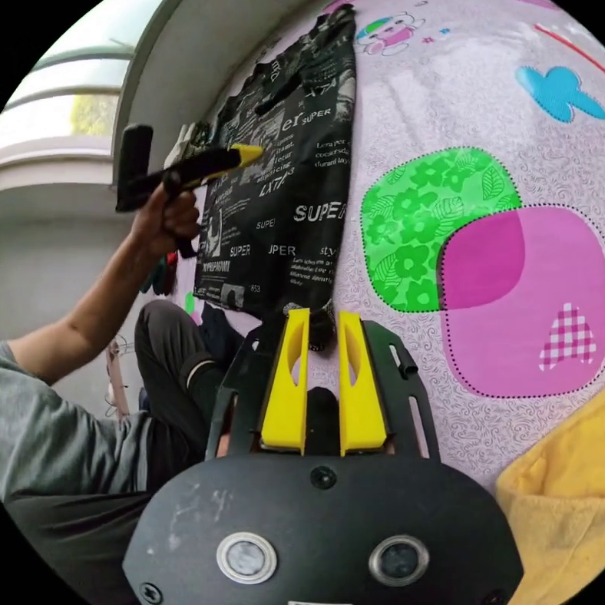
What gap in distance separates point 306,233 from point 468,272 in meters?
0.18

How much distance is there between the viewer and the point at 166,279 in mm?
931

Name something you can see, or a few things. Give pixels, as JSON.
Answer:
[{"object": "bright window", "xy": [70, 118]}, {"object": "sheet", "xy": [492, 87]}]

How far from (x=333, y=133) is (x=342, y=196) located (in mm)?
94

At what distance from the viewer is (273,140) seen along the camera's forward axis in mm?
309

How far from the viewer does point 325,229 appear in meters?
0.23

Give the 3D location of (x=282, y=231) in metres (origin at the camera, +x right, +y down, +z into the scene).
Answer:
(-0.027, -0.095, 0.281)

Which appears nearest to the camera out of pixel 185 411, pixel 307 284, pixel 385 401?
pixel 385 401

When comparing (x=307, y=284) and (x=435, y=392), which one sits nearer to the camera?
(x=435, y=392)

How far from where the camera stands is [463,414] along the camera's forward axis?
4.82 inches

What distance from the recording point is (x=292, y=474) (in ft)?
0.14

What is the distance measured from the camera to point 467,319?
0.417ft

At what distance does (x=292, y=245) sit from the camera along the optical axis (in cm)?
26.8

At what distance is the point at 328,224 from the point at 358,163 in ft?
0.24

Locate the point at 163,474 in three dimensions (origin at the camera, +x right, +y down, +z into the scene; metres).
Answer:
(-0.258, 0.301, 0.264)

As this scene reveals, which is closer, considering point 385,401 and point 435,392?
point 385,401

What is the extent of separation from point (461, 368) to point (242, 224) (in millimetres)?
382

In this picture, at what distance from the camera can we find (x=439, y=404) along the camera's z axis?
13.8cm
